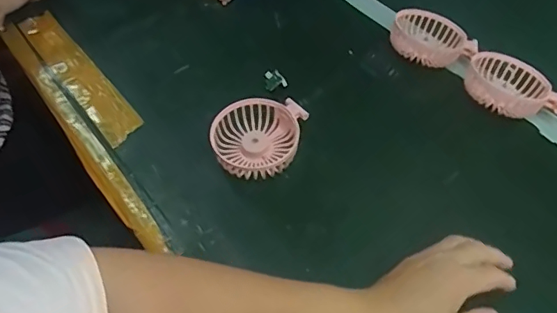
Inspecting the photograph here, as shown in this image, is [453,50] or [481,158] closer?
[481,158]

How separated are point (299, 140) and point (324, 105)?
5.9 cm

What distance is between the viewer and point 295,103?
538 millimetres

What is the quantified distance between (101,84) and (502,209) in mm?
452

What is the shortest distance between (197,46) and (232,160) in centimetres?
19.5

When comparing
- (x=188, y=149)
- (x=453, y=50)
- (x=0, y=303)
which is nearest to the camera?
(x=0, y=303)

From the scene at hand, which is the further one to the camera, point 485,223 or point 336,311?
point 485,223

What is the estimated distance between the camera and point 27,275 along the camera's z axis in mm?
307

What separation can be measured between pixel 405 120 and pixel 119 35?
37.9 centimetres

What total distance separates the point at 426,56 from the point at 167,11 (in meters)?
0.346

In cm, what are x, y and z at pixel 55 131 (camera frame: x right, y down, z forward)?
(-30.7, -3.5, 69.6)

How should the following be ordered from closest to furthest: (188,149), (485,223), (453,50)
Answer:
(485,223), (188,149), (453,50)

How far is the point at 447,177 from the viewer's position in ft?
1.702

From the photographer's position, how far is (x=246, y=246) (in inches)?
19.02

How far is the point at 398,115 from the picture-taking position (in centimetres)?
55.6

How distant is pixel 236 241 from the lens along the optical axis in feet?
1.599

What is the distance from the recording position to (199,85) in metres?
0.605

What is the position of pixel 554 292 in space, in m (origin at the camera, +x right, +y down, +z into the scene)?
(0.238, 0.117, 0.450)

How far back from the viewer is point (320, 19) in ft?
2.813

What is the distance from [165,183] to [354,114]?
0.705 ft

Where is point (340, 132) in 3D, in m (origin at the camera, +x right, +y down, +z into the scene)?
(0.066, -0.026, 0.542)

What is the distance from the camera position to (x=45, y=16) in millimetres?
669

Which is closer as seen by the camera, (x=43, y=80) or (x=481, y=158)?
(x=481, y=158)
